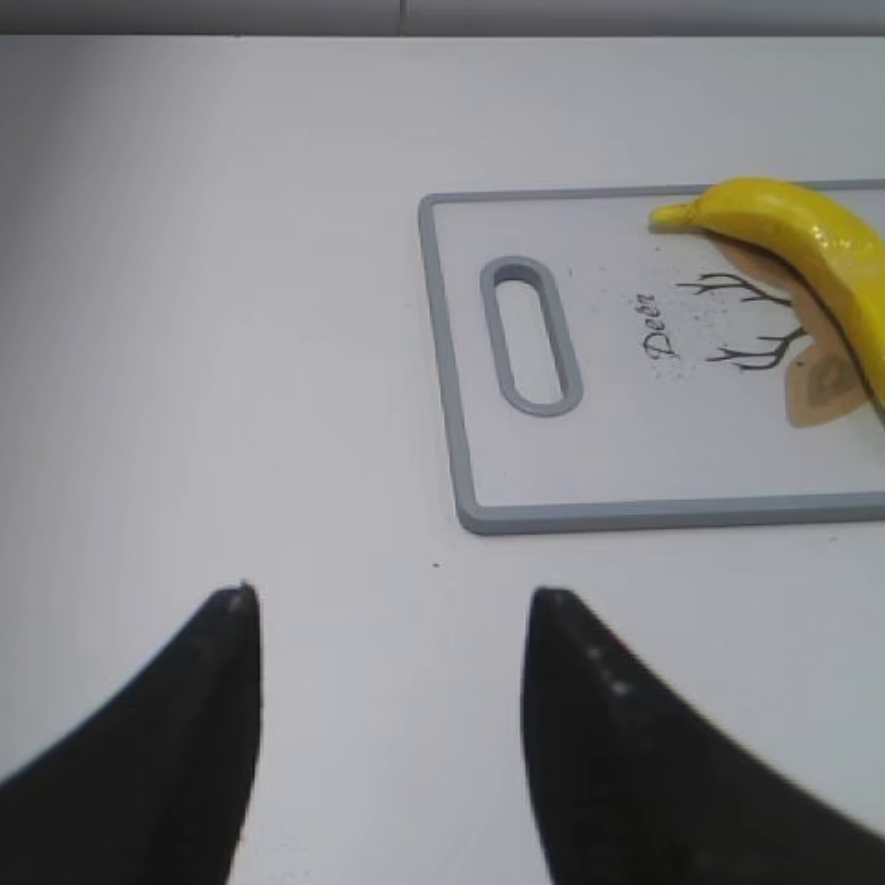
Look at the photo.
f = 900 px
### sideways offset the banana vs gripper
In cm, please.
Right by 22.8 cm

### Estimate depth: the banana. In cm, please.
45.2 cm

